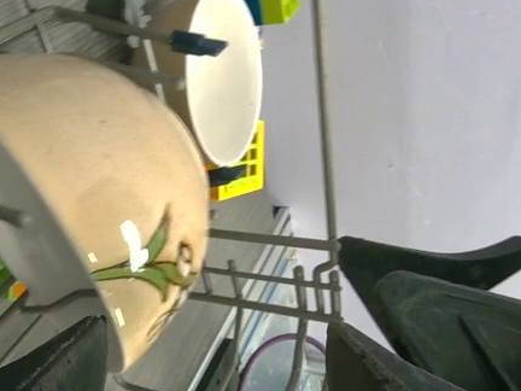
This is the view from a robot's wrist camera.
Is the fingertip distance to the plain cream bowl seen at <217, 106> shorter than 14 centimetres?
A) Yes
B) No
B)
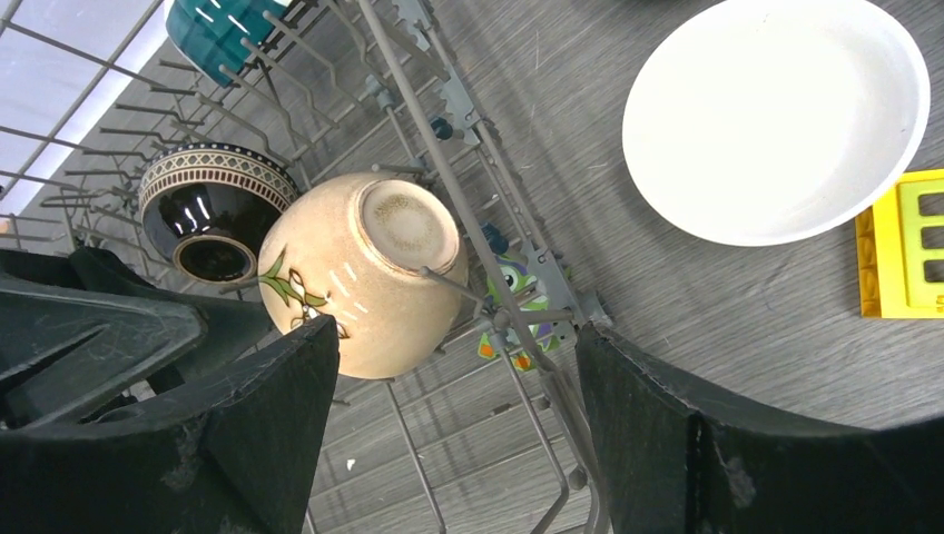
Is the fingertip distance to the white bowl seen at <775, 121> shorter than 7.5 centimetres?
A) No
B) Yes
A)
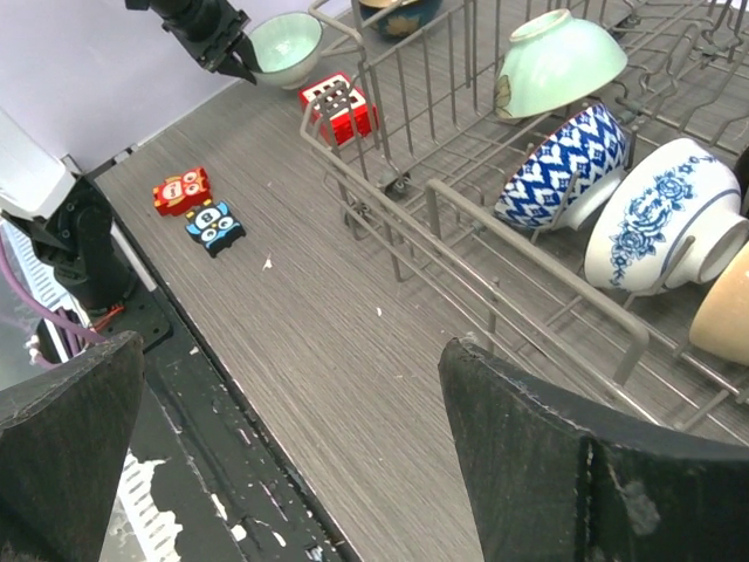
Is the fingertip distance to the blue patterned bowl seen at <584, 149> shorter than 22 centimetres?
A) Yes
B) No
B)
